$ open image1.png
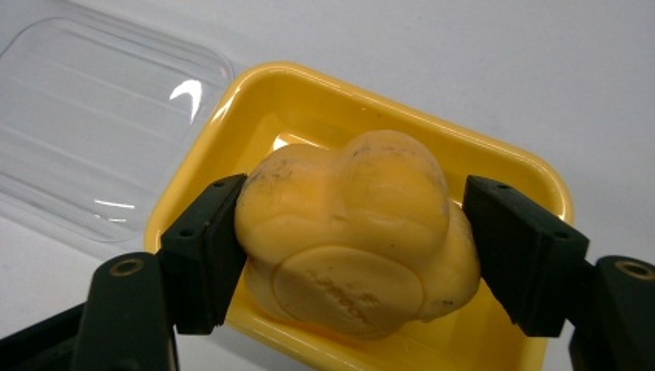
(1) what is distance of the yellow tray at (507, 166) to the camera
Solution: Its depth is about 119 mm.
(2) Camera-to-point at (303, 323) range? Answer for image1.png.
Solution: I'd say 100 mm.
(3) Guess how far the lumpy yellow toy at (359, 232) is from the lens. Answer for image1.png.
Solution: 68 mm or so.
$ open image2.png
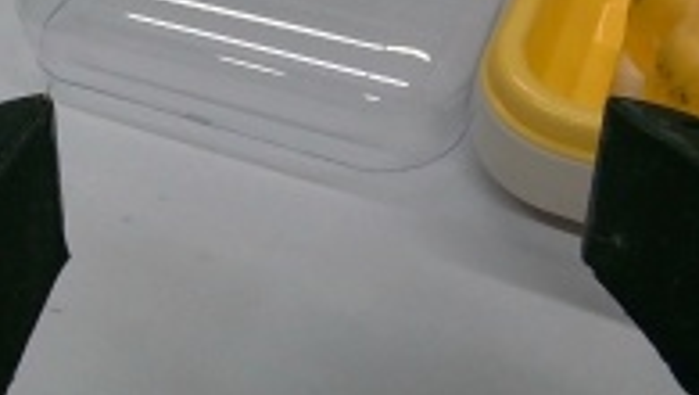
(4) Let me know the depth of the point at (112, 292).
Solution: I'd say 173 mm.
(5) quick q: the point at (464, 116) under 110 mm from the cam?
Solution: nope
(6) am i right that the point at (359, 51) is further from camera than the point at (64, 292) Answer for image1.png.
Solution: yep
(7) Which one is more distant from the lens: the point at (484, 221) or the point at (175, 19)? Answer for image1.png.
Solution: I think the point at (175, 19).
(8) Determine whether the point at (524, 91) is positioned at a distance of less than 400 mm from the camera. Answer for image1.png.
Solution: yep
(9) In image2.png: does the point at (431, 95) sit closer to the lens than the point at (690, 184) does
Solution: nope
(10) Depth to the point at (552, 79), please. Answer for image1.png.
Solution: Depth: 169 mm.
